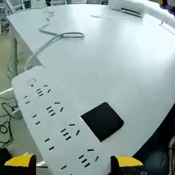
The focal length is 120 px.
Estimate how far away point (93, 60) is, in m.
0.271
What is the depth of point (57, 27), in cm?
41.7
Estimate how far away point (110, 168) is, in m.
0.112
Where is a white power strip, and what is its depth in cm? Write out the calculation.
Location: (57, 135)
Opposite edges: (36, 144), (77, 114)
Size in the image = sqrt((77 - 36)**2 + (144 - 114)**2) = 51 px
True size ~ 6.9 cm
Distance from the camera = focal length * true size / size in the image = 120 * 6.9 / 51 = 16.2 cm
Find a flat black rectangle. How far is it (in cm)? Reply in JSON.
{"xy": [101, 121], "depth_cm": 17.5}
